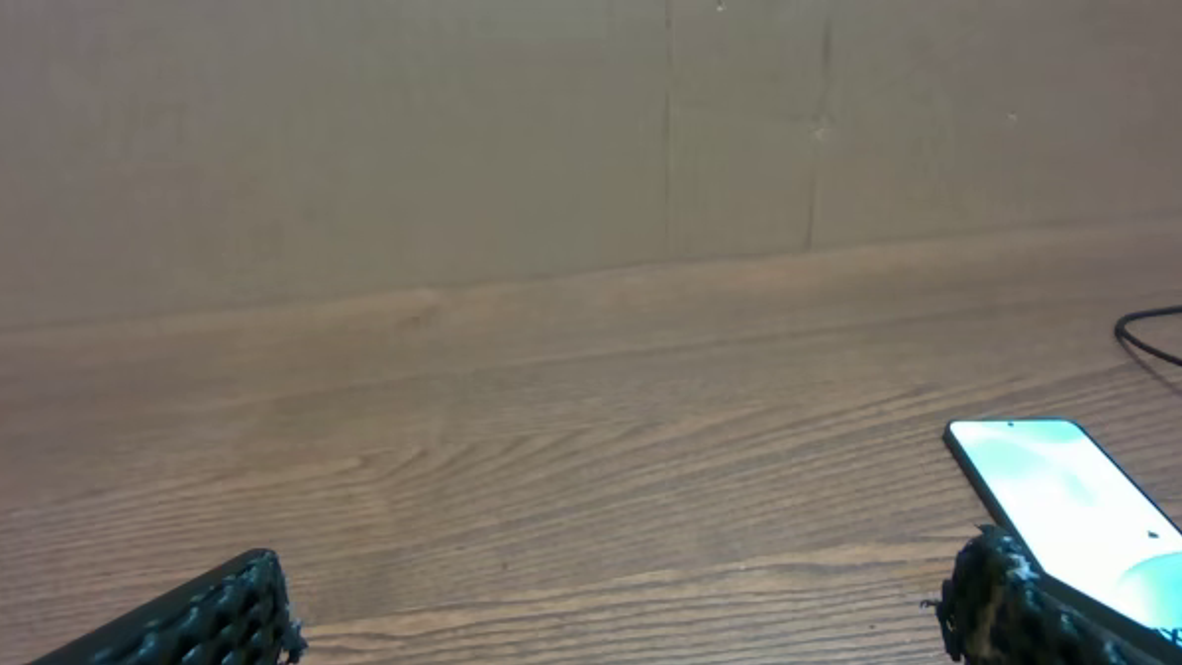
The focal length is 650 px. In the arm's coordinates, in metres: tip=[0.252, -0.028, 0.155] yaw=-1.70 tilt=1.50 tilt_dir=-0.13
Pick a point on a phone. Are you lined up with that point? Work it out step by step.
Phone: at (1062, 495)
Where the gripper would land if lowered vertically: below the image
Error right in the image ≈ 0.229 m
Error up in the image ≈ 0.178 m
Image right, in the arm's axes = (cos(yaw), sin(yaw)) = (cos(-1.70), sin(-1.70)) = (-0.129, -0.992)
Image up, in the arm's axes = (-sin(yaw), cos(yaw)) = (0.992, -0.129)
Move = error right × image right + error up × image up = 0.229 × (-0.129, -0.992) + 0.178 × (0.992, -0.129) = (0.147, -0.250) m
Target = tip + move = (0.252, -0.028) + (0.147, -0.250) = (0.399, -0.278) m
Length of the move = √(0.147² + (-0.250)²) = 0.290 m
Lined up (within 0.02 m)? 0.290 ≥ 0.02, so no
